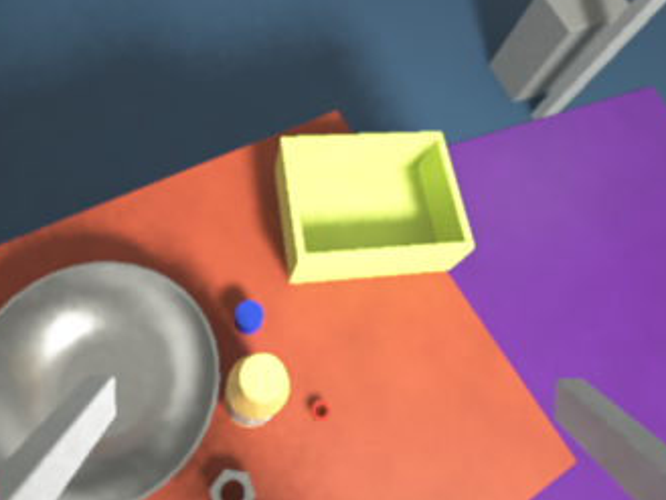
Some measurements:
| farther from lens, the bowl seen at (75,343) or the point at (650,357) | The point at (650,357). |
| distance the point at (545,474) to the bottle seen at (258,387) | 30.7 cm. |
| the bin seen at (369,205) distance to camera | 58.1 cm. |
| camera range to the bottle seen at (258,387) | 36.4 cm. |
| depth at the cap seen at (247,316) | 48.7 cm. |
